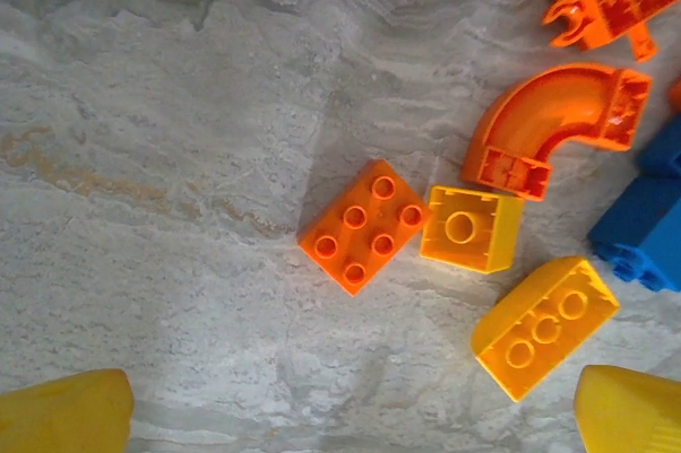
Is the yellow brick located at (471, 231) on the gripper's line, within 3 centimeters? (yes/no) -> No.
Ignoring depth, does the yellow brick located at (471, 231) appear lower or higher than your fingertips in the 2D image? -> Higher.
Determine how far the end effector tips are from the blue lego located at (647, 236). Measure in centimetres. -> 15.7 centimeters.
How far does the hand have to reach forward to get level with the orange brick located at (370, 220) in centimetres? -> 9.2 centimeters.
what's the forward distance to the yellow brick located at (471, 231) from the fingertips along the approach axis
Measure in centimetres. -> 9.6 centimeters.
